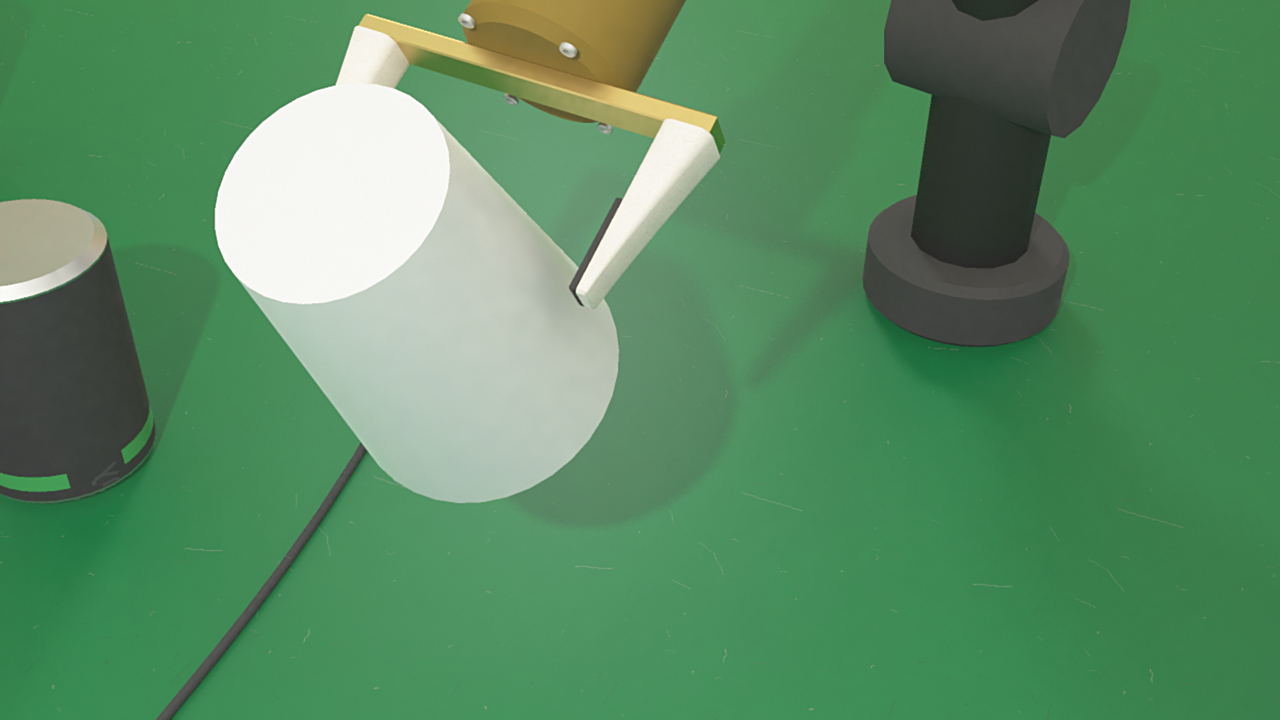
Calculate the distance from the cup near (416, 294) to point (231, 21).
around 28.8 inches
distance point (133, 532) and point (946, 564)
around 13.2 inches
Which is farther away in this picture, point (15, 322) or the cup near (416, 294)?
point (15, 322)
